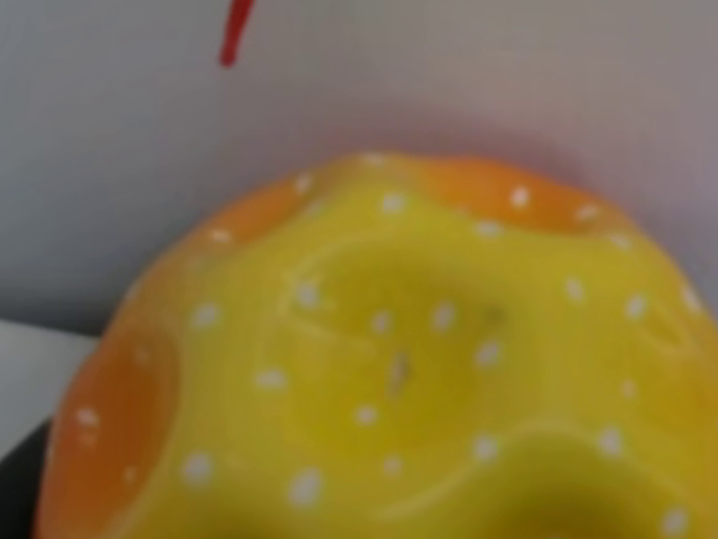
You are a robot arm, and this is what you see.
> If I'm looking through this camera, how far away is the surface at (80, 4)?
10.5 cm.
> If I'm looking through this camera, how far away is the surface at (25, 20)?
10.8 cm.
> If I'm looking through this camera, how far away is the surface at (34, 82)?
11.4 cm.
